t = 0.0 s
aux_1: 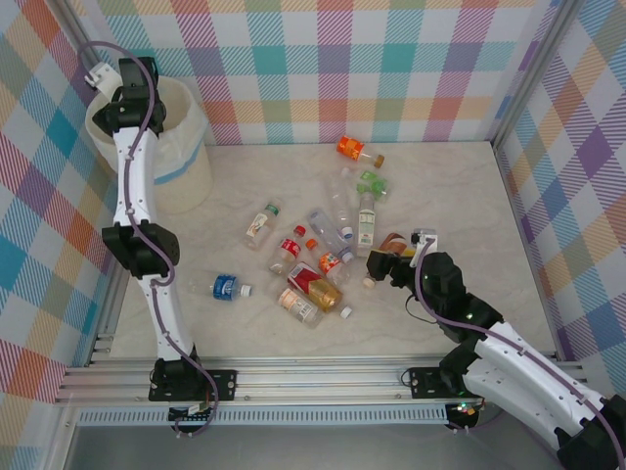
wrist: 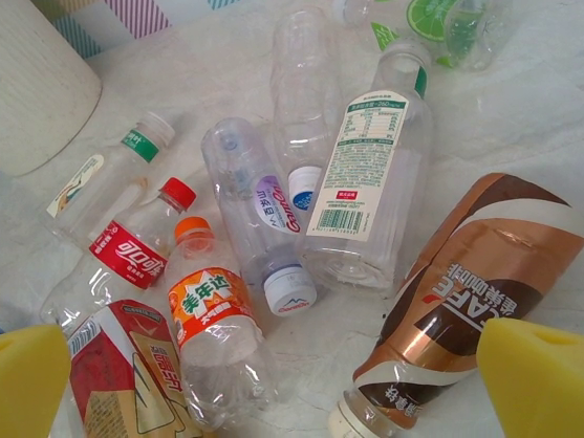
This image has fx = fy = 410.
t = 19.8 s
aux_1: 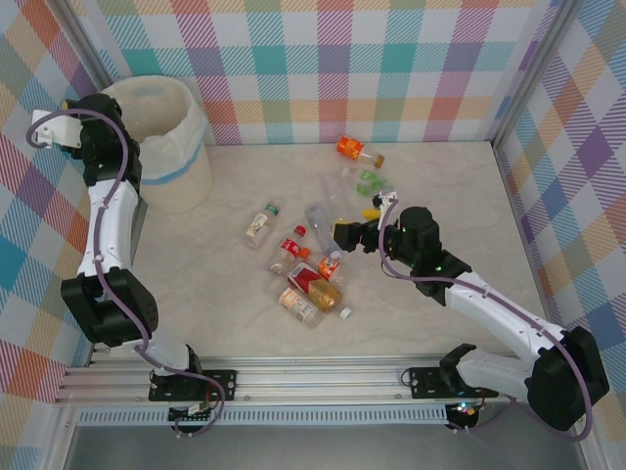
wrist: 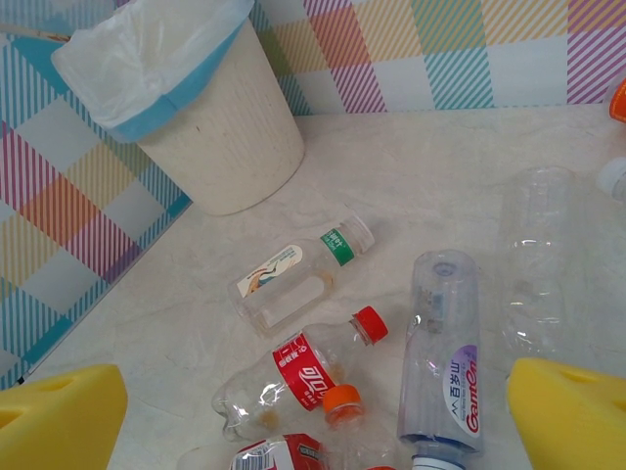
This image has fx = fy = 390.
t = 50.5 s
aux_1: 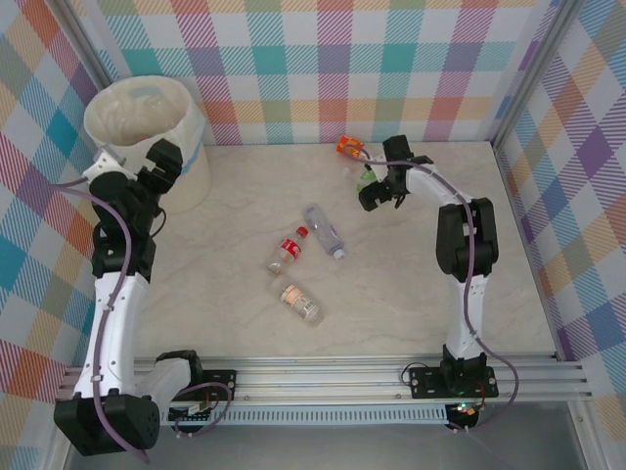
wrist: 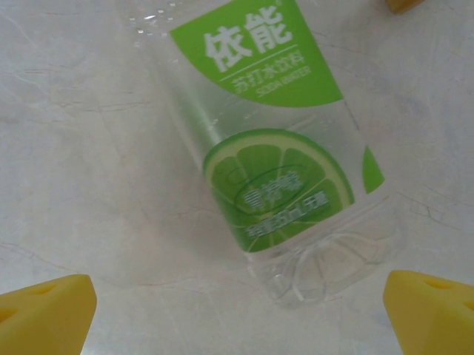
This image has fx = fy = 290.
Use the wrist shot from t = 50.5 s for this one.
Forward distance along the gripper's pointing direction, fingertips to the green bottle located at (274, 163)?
Around 1.1 cm forward.
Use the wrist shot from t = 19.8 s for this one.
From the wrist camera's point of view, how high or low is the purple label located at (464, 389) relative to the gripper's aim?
12.7 cm down.
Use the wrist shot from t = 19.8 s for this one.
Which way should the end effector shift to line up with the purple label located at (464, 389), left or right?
My answer: right.
